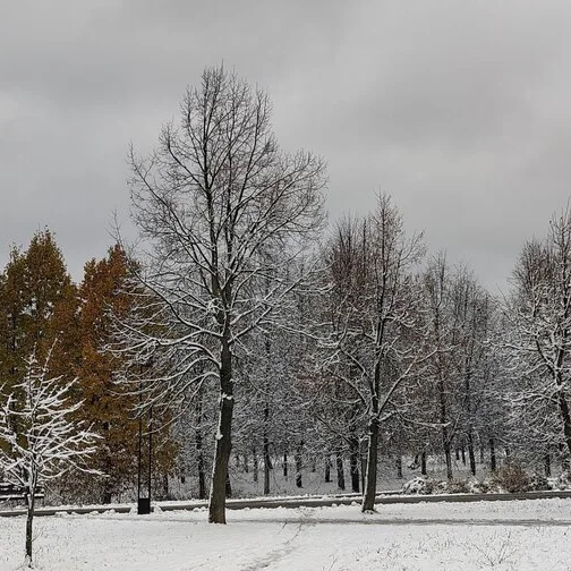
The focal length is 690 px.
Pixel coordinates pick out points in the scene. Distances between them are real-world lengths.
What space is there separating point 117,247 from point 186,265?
42.6ft

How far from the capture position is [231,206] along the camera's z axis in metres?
23.8

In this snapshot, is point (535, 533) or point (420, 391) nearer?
point (535, 533)

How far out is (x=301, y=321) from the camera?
1232 inches

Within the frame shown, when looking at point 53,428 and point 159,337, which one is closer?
point 53,428

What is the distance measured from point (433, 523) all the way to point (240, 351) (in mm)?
11916

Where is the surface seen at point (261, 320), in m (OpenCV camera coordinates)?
(-0.81, 1.14, 22.91)

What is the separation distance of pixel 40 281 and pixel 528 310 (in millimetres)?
24329

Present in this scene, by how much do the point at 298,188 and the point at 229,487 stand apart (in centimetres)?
2288

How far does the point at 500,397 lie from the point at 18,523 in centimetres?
2417

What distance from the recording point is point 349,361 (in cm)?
2938

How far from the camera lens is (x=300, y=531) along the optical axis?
67.5 ft

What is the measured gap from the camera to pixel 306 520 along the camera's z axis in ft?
79.5

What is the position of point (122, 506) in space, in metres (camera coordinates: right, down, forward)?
(-6.86, 9.31, 29.53)

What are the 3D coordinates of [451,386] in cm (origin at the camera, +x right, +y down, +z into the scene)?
(1166, 709, 4874)

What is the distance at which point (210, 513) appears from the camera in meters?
22.6

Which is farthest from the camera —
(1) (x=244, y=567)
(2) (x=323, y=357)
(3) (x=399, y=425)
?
(3) (x=399, y=425)

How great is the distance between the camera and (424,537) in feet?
60.1

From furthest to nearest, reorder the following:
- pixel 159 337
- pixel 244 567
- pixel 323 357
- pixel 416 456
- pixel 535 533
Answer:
pixel 416 456 → pixel 323 357 → pixel 159 337 → pixel 535 533 → pixel 244 567

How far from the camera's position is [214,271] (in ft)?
76.3

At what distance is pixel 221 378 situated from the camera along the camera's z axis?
23.0 meters

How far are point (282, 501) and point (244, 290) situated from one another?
37.3 ft

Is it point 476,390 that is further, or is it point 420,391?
point 476,390
